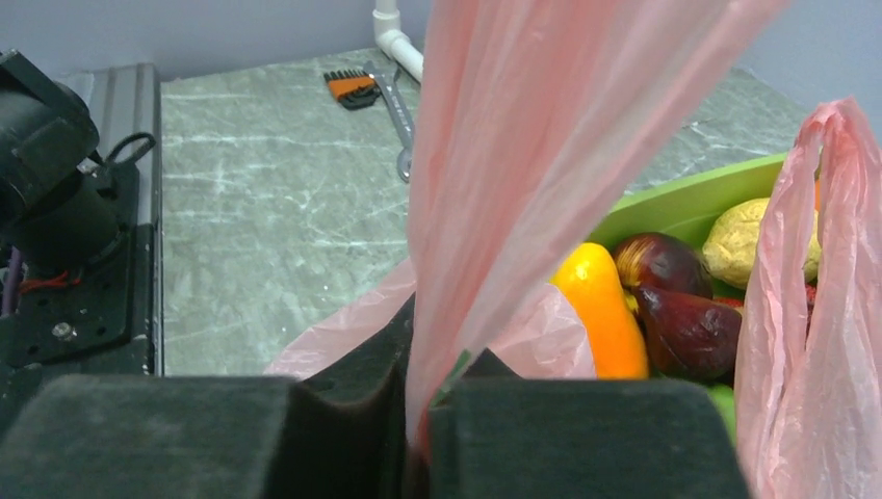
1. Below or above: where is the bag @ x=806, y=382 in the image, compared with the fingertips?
below
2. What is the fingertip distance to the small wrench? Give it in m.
approximately 0.44 m
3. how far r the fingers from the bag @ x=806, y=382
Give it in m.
approximately 0.11 m
